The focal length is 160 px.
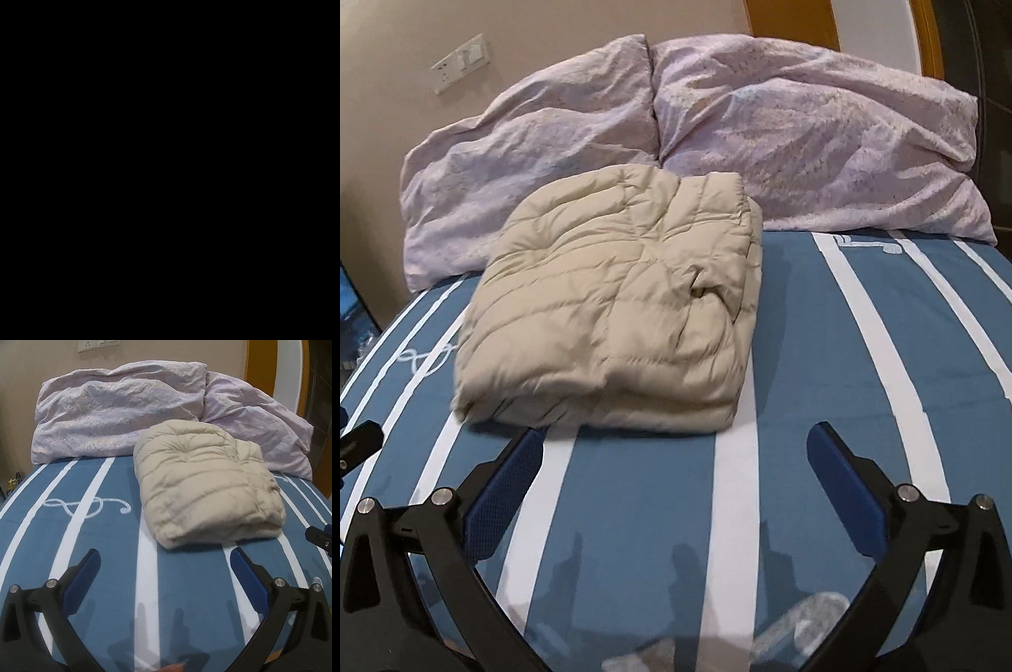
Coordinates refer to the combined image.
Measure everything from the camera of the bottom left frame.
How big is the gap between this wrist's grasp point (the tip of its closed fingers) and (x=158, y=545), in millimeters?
109

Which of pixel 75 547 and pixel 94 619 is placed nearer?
pixel 94 619

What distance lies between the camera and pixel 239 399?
40.5 cm

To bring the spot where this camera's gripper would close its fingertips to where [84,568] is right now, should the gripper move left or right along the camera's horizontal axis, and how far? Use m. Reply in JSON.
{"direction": "left", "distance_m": 0.051}

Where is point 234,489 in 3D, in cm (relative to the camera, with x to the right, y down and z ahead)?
(9.9, -2.5, 21.2)

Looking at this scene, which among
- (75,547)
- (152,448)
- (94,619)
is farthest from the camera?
(152,448)

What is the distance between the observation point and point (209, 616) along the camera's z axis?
15.5cm

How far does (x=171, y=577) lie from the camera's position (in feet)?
0.644

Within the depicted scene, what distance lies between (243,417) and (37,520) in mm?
648

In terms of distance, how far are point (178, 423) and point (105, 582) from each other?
0.350 metres

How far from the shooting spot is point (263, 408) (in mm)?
412

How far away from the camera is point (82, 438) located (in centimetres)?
42.6

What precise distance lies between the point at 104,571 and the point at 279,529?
0.318 m

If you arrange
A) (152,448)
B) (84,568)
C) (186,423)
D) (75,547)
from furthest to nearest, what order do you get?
(186,423), (152,448), (75,547), (84,568)

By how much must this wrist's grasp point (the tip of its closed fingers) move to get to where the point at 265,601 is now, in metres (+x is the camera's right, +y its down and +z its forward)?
(0.052, 0.014, -0.072)

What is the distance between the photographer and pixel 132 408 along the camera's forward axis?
415mm

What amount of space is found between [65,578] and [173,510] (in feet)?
0.552

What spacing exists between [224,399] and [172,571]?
1.726 feet

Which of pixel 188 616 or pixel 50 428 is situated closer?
pixel 188 616

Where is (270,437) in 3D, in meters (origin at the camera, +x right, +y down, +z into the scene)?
(0.379, -0.249, 0.437)

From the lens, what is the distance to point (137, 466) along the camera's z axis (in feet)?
1.004

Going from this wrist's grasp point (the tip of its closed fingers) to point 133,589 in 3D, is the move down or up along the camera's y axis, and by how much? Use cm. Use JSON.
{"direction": "down", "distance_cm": 7.1}

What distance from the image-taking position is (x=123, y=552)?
8.68 inches

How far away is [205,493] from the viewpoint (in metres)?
0.211

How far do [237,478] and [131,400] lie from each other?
398 millimetres

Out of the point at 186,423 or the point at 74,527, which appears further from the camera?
the point at 186,423

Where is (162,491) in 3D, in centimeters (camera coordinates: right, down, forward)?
(-0.5, -2.3, 24.1)
